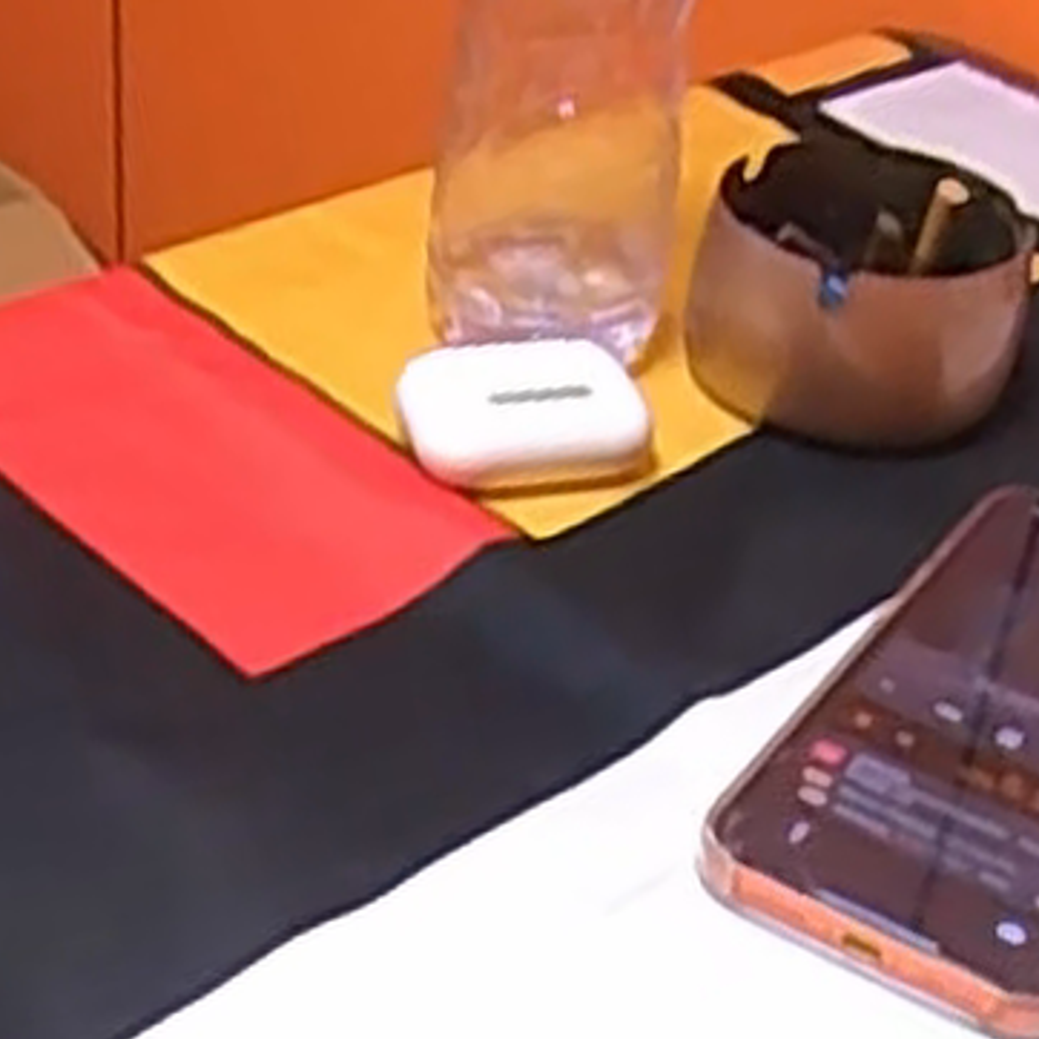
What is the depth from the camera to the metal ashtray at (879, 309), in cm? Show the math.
Edge pixels: (686, 292), (1031, 292)
Physical size parallel to the image plane ≈ 9.2 cm
Apparent size = 1031 − 686 = 345 px
Focal length ≈ 2180 px
Depth = focal length × physical size ÷ apparent size = 2180 × 9.2 ÷ 345 = 58.1 cm
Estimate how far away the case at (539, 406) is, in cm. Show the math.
Edge pixels: (400, 425), (649, 408)
Physical size parallel to the image plane ≈ 6.2 cm
Apparent size = √((649 − 400)² + (425 − 408)²) = 250 px
Depth = focal length × physical size ÷ apparent size = 2180 × 6.2 ÷ 250 = 54.1 cm
